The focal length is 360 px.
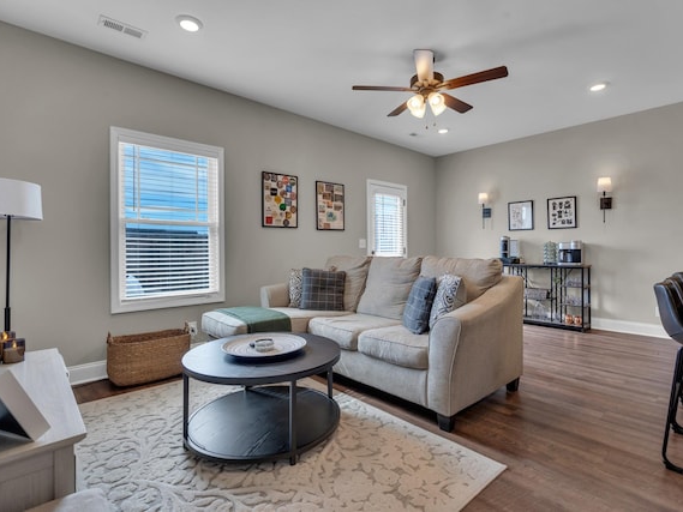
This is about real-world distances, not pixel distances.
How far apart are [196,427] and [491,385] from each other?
1865 millimetres

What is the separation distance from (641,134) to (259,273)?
4.94m

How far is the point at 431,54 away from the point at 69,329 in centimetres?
373

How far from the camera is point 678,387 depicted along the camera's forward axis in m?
1.90

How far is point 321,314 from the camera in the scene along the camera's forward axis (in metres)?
3.30

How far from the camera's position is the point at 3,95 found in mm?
2704

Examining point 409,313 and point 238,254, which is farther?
point 238,254

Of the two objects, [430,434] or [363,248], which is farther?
[363,248]

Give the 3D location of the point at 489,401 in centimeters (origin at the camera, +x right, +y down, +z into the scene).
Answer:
(106, 104, 253)

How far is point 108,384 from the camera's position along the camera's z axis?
117 inches

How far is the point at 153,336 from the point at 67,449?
243 centimetres

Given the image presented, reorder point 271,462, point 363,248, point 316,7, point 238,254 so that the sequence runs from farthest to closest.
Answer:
point 363,248 > point 238,254 > point 316,7 > point 271,462

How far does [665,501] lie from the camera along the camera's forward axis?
1488 millimetres

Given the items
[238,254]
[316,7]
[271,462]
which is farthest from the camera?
[238,254]

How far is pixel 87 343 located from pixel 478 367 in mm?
3078

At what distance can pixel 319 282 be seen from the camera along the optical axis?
3539 millimetres

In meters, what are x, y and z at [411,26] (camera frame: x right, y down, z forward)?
(0.53, -1.73, 2.69)

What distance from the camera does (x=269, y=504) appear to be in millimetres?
1523

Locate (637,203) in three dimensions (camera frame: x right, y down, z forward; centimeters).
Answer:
(369, -66, 436)

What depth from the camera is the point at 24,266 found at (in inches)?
109

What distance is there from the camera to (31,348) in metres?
2.81

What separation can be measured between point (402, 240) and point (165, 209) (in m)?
3.68

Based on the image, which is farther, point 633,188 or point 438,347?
point 633,188
